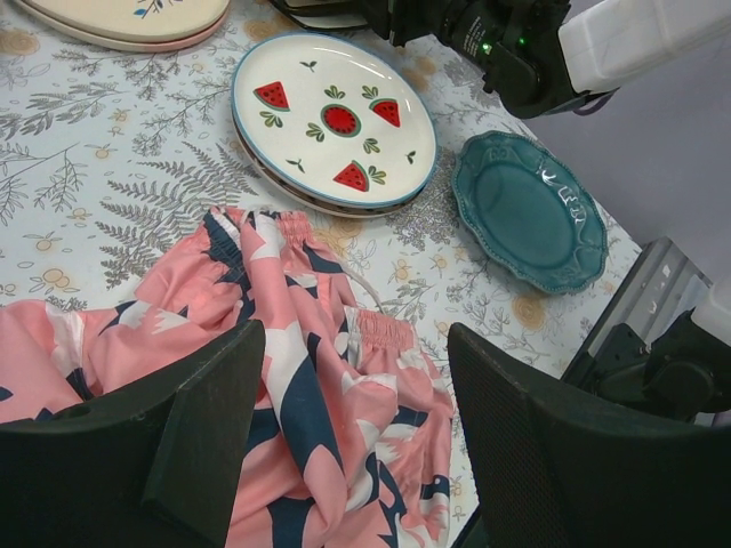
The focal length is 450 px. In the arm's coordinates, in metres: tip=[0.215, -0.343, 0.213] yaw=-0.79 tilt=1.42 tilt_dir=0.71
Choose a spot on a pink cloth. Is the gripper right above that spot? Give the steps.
Pink cloth: pixel (374, 485)
Where the gripper would land: (285, 394)
Offset right in the picture ≈ 0.059 m
Offset up in the picture ≈ -0.036 m
Picture right, in the arm's axes = (cos(yaw), sin(yaw)) = (cos(-0.79), sin(-0.79)) = (0.704, -0.710)
Picture up, in the arm's axes = (-sin(yaw), cos(yaw)) = (0.710, 0.704)
Move = offset right · picture right + offset up · picture up = 0.059 · (0.704, -0.710) + (-0.036) · (0.710, 0.704) = (0.016, -0.067) m
Target = tip + move = (0.215, -0.343) + (0.016, -0.067) = (0.231, -0.410) m
Distance to move = √(0.016² + (-0.067)²) = 0.069 m
Lined up (within 0.02 m)? 0.069 ≥ 0.02, so no
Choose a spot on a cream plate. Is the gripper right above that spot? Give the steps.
Cream plate: pixel (149, 22)
Where the gripper would land: (285, 394)
Offset right in the picture ≈ -0.137 m
Offset up in the picture ≈ 0.341 m
Picture right, in the arm's axes = (cos(yaw), sin(yaw)) = (cos(-0.79), sin(-0.79)) = (0.704, -0.710)
Picture up, in the arm's axes = (-sin(yaw), cos(yaw)) = (0.710, 0.704)
Move = offset right · picture right + offset up · picture up = -0.137 · (0.704, -0.710) + 0.341 · (0.710, 0.704) = (0.146, 0.337) m
Target = tip + move = (0.215, -0.343) + (0.146, 0.337) = (0.361, -0.006) m
Distance to move = √(0.146² + 0.337²) = 0.367 m
Lined up (within 0.02 m)? 0.367 ≥ 0.02, so no
